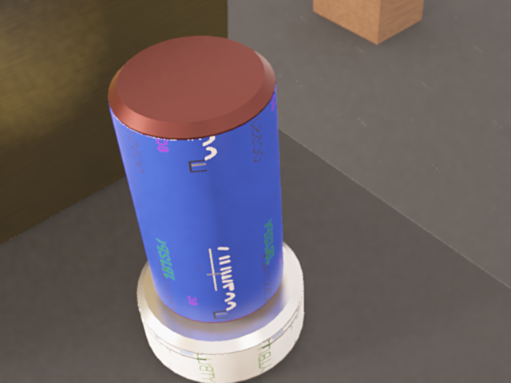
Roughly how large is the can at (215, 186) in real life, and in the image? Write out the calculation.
True size ≈ 13.2 cm
Edge pixels: (178, 38), (248, 315)
Size in the image = √((248 − 178)² + (315 − 38)²) = 286 px
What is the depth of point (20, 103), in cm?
37.2
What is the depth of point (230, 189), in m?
0.276
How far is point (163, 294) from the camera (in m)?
0.336
